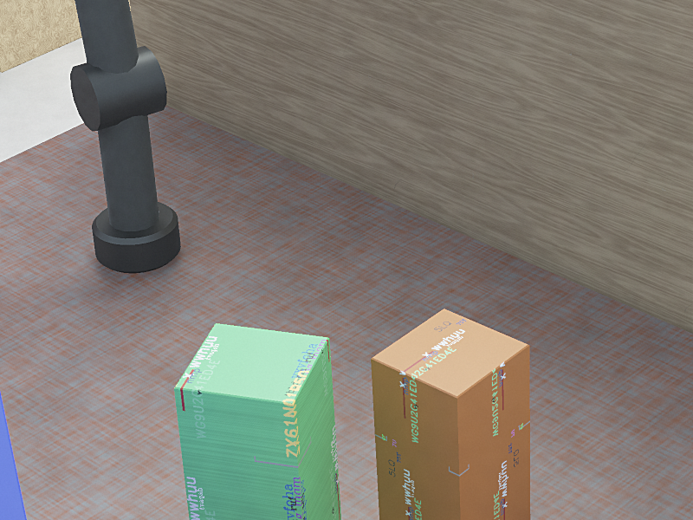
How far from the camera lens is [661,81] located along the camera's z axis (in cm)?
154.3

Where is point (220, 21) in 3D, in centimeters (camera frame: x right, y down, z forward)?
(-11.9, -22.5, 190.5)

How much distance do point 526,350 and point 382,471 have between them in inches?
4.97

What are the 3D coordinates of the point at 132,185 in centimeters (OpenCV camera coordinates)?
(-18.2, -6.3, 171.4)

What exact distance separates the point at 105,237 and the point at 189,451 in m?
0.520

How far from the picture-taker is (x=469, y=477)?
126.2cm

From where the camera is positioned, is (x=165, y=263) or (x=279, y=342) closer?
(x=279, y=342)

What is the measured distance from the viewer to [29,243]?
1.796m

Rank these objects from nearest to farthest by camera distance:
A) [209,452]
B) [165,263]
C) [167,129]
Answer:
[209,452]
[165,263]
[167,129]

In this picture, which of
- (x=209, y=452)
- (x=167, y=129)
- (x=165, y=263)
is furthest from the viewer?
(x=167, y=129)

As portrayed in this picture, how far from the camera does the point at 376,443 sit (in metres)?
1.296

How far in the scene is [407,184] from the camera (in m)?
1.809

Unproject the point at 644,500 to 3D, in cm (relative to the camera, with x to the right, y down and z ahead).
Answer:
(21.3, 17.2, 144.5)

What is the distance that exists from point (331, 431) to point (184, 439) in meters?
0.101

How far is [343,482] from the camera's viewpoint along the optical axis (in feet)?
4.858

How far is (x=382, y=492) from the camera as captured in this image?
1314 millimetres

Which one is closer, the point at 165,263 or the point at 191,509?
the point at 191,509

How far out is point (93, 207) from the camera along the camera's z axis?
184.6 centimetres

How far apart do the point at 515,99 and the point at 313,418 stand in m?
0.505

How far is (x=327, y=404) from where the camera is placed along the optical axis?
4.175 ft

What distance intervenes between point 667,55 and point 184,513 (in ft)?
1.634

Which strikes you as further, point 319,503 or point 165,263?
point 165,263

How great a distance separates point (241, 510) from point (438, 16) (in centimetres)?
58.0
